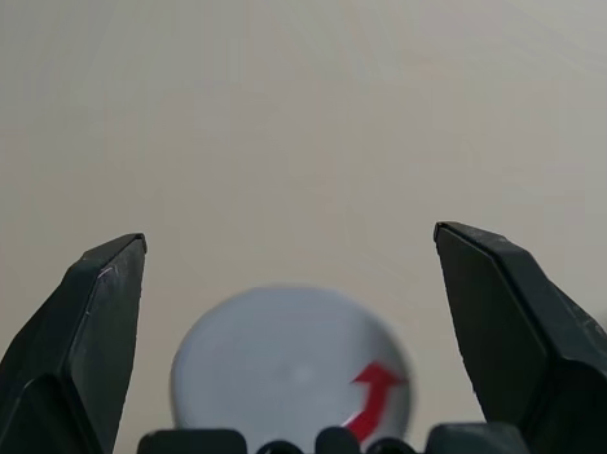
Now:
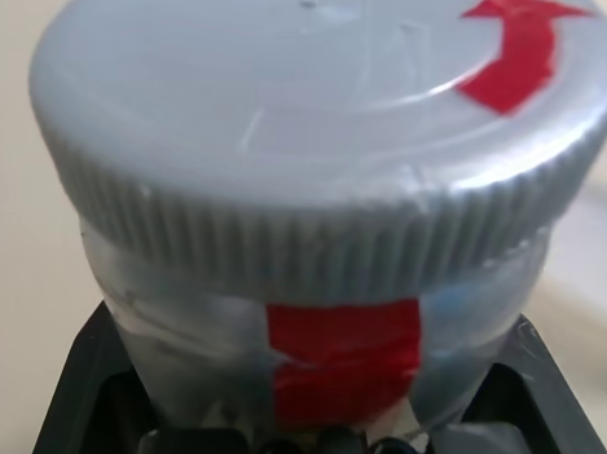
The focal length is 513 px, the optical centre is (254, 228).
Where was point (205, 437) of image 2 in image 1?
on the gripper
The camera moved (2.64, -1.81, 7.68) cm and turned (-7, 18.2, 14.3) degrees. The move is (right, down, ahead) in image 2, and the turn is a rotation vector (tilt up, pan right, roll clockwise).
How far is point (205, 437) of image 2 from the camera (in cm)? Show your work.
In image 1: it moves with the camera, so can't triangulate
Depth by eye ≈ 6.2 cm
